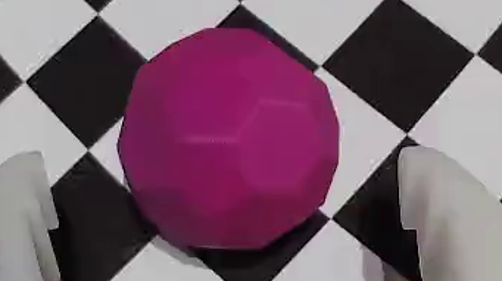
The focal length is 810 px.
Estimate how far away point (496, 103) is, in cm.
14.2
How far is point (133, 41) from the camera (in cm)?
14.9
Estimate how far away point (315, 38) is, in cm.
14.9
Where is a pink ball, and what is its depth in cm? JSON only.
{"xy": [230, 136], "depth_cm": 10.7}
